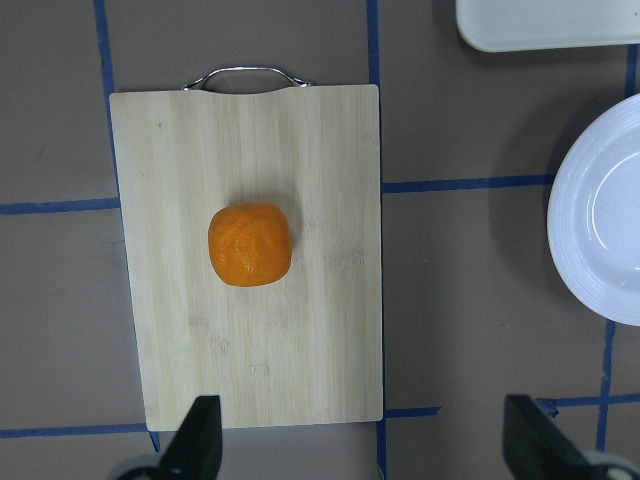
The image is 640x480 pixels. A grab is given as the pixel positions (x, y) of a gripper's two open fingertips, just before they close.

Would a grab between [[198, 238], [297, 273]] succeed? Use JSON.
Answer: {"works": true}

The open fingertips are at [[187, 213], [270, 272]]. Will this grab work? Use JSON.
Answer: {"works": false, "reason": "finger_hits_object"}

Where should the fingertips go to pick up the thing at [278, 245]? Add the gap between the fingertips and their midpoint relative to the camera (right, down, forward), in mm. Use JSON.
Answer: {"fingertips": [[200, 245], [303, 239]], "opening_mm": 89, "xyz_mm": [-61, 1, 399]}

